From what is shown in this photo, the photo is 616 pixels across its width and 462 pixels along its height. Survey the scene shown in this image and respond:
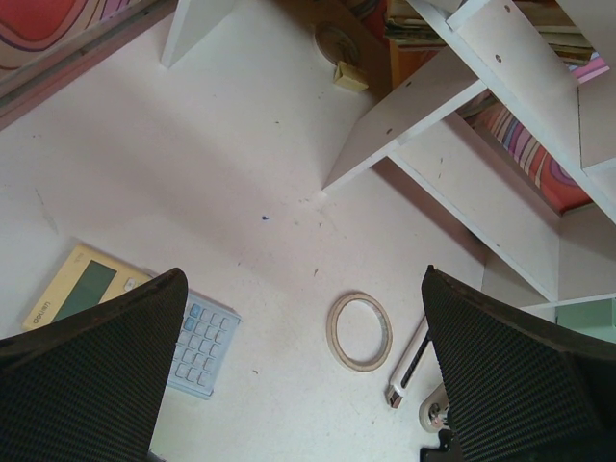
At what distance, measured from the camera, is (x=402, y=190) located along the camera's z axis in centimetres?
58.8

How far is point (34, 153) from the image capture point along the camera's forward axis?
33.6 cm

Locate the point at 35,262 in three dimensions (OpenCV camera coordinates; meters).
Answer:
(-0.227, 0.026, 0.311)

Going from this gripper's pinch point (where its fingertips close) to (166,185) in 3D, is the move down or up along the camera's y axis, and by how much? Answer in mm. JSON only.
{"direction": "up", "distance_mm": 65}

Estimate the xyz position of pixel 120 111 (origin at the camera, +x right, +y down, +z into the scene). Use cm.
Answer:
(-19.5, -12.5, 39.1)

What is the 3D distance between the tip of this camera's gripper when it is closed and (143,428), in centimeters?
7.3

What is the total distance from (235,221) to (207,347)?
0.14m

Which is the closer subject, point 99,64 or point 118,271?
point 118,271

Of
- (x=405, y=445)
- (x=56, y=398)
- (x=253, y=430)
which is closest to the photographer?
(x=56, y=398)

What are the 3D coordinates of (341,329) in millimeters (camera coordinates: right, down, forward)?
(39, 117, 447)

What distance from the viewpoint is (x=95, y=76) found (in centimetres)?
38.9

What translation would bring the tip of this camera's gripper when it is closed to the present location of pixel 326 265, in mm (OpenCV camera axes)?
(24, 25, 317)

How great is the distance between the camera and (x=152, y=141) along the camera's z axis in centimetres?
40.0

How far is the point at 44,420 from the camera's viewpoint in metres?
0.07

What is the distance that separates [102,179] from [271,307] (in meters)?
0.21

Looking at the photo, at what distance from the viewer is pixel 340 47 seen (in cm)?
61.8

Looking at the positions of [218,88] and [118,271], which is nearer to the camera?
[118,271]

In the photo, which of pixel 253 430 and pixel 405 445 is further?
pixel 405 445

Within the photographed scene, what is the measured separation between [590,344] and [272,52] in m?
0.55

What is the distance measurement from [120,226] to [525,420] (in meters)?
0.36

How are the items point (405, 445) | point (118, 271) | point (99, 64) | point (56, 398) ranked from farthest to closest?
1. point (405, 445)
2. point (99, 64)
3. point (118, 271)
4. point (56, 398)

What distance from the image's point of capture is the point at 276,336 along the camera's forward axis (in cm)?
40.2

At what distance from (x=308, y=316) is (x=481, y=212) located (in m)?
0.24

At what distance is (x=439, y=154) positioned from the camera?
1.475 ft

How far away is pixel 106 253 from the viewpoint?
0.34m

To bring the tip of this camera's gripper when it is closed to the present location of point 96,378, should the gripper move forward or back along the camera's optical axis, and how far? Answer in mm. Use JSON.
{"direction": "back", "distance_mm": 61}

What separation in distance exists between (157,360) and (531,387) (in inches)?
4.14
